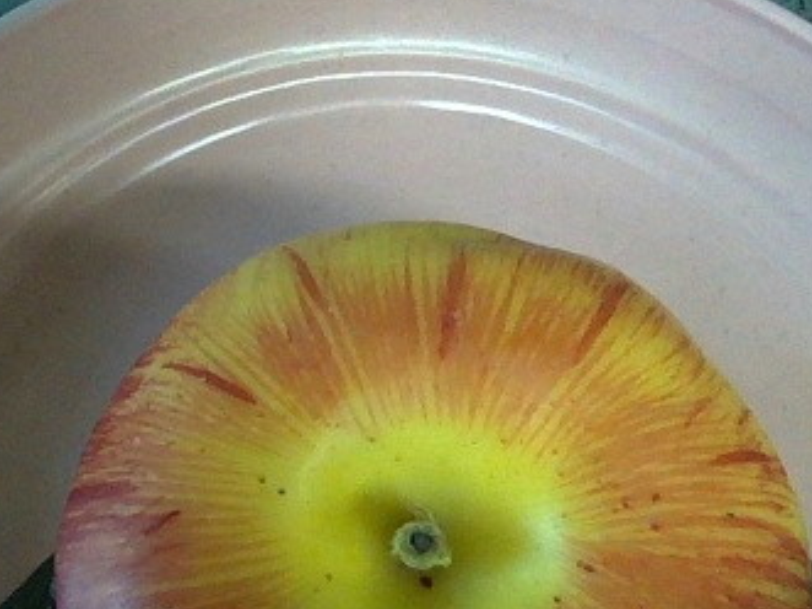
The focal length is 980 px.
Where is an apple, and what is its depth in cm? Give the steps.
Location: (432, 570)
Edge pixels: (57, 573), (810, 573)
Span in pixels = 810 - 57 = 753 px
Actual span ≈ 6.2 cm
Depth = focal length · actual span / span in pixels = 980 · 6.2 / 753 = 8.1 cm
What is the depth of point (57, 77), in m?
0.143
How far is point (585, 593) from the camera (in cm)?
7.6
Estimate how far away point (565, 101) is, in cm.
16.0
